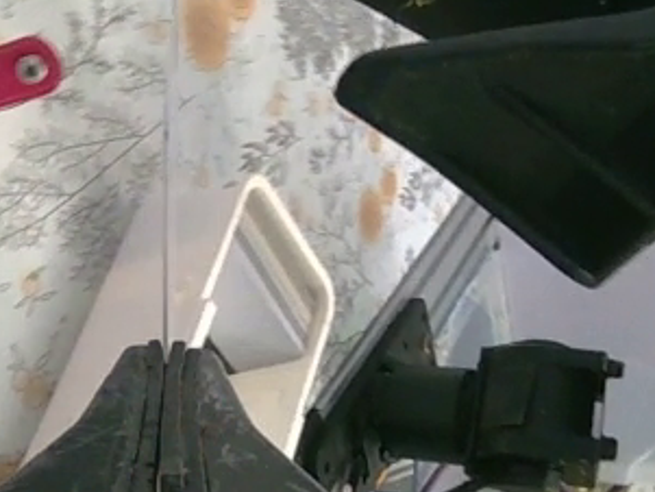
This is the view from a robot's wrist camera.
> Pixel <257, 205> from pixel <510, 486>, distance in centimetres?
27
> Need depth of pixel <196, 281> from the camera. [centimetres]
36
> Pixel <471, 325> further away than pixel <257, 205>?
Yep
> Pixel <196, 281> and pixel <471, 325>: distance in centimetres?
50
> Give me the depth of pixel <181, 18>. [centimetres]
45
